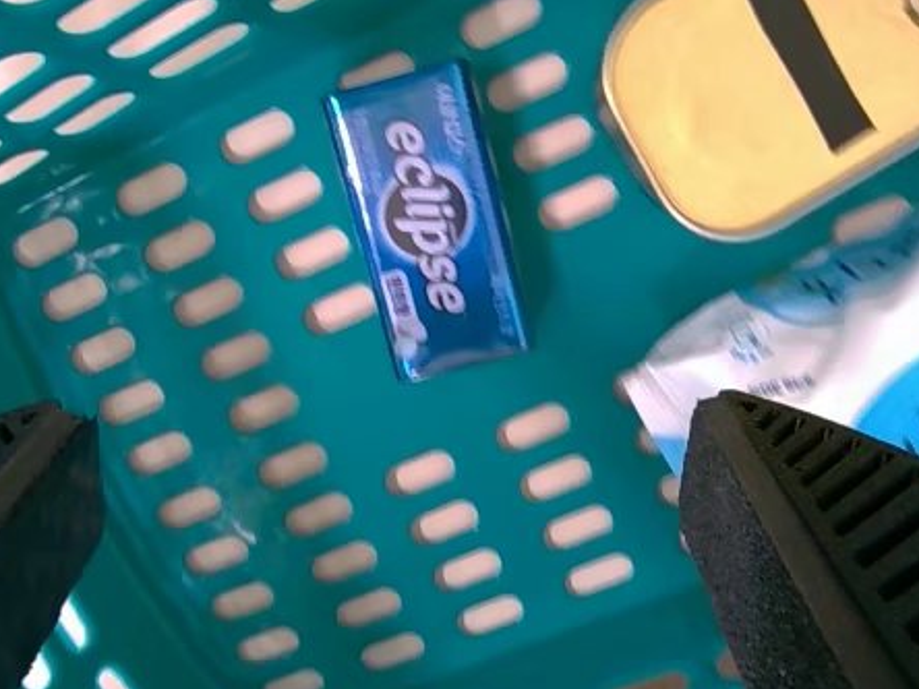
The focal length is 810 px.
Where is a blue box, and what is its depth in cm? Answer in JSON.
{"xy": [421, 185], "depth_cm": 20.8}
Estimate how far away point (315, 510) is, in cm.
25.5
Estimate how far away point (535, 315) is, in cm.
23.7
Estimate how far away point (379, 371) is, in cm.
24.4
